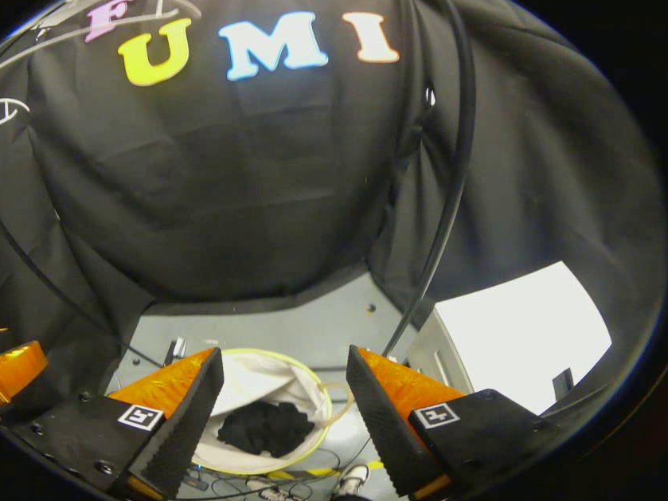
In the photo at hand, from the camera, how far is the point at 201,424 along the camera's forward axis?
8.0cm

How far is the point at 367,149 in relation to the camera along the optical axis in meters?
0.876

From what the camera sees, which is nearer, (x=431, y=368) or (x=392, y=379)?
(x=392, y=379)

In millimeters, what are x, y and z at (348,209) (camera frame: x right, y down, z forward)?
(60, -186, 1007)

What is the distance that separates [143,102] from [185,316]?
42.94 inches

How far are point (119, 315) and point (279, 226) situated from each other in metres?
0.921

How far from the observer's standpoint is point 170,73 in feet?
1.735

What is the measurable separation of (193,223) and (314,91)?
2.311ft

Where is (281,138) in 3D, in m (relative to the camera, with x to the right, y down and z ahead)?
(-0.163, -0.429, 0.774)

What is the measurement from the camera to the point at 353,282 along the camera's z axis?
1256mm

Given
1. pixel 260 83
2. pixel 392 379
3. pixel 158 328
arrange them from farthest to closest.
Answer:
pixel 158 328
pixel 260 83
pixel 392 379

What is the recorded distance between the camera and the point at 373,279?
1.254 m

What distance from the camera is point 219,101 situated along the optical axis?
2.113 feet

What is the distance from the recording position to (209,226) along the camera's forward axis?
87.2 cm

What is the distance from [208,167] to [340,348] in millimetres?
948

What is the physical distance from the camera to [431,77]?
695mm

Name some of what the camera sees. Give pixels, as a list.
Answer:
- black clothes (266,427)
- laundry hamper (322,400)

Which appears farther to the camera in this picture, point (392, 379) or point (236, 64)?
point (236, 64)
